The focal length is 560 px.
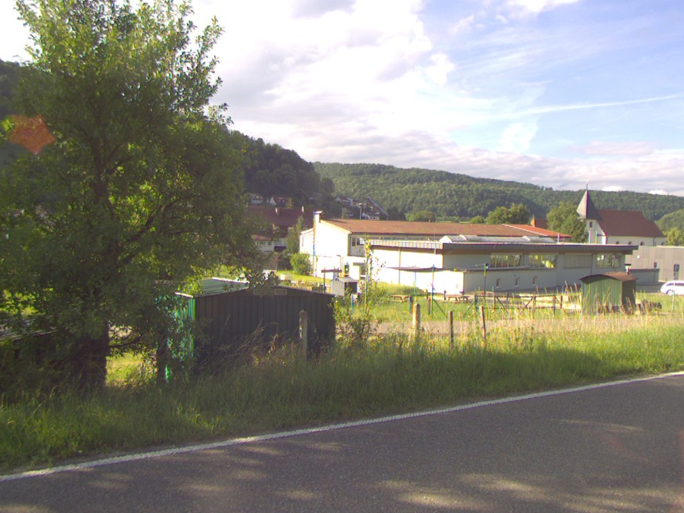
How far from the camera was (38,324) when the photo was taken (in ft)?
19.4

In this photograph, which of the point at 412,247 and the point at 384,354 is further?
the point at 412,247

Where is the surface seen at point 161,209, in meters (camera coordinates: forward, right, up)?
(7.02, -2.33, 0.59)

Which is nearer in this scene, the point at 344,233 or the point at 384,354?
the point at 384,354

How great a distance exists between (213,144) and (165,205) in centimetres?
98

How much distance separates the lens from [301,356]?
8.44 meters

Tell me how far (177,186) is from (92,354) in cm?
263

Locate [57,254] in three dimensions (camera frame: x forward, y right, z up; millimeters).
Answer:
(5389, -2853, 17)

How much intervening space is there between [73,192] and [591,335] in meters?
8.18

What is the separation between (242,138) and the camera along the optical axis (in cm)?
826

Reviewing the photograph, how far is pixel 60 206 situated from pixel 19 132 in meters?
1.13

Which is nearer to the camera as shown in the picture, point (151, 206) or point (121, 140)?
point (121, 140)

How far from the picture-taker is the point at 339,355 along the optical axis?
24.5 feet

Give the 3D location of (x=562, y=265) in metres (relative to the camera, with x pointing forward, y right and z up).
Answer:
(69.71, 26.05, -1.08)

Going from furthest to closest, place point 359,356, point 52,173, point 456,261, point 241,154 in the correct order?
point 456,261
point 359,356
point 241,154
point 52,173

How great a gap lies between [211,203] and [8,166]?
7.24 ft

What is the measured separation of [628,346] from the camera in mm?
9195

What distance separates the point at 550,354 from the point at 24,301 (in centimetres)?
662

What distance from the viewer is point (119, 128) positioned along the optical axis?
588cm

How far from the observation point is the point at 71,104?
571 centimetres

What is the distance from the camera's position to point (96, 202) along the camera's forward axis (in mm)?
6613

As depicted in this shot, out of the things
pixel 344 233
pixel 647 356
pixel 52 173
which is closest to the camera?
pixel 52 173

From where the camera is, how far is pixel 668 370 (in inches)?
324
